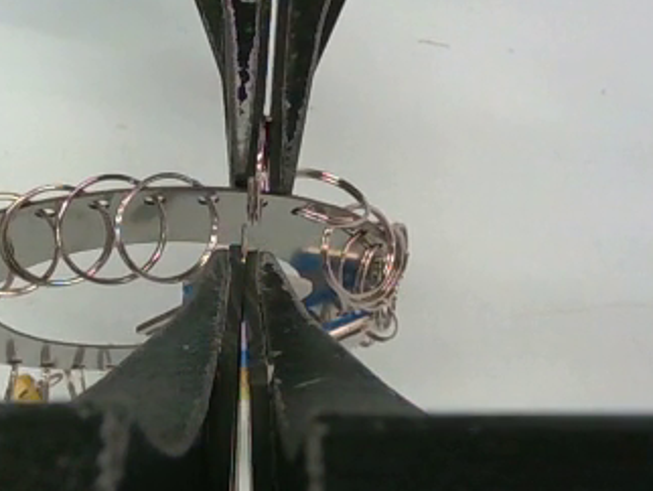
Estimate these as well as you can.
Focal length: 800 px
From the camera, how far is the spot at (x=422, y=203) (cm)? 51.7
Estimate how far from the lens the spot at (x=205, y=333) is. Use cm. 10.1
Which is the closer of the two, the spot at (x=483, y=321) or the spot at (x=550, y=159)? spot at (x=483, y=321)
